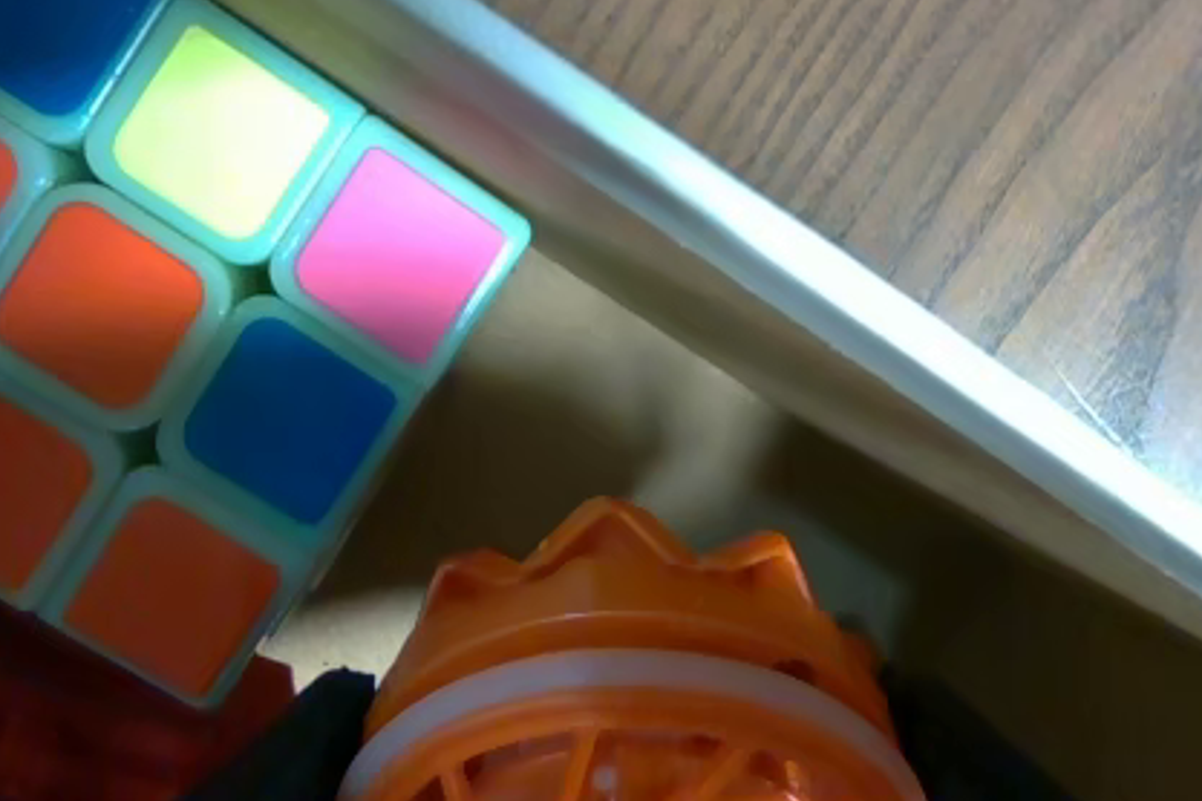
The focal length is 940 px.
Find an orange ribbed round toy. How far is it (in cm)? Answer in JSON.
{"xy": [626, 756], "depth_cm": 7.1}
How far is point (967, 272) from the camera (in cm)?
15.4
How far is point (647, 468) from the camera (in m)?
0.15
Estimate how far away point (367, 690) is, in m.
0.09
